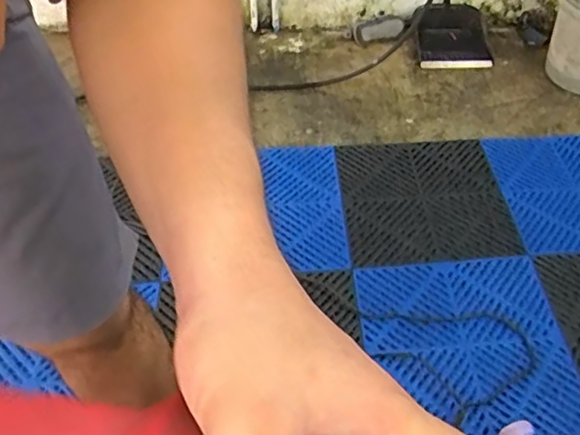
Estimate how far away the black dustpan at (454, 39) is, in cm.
180.3
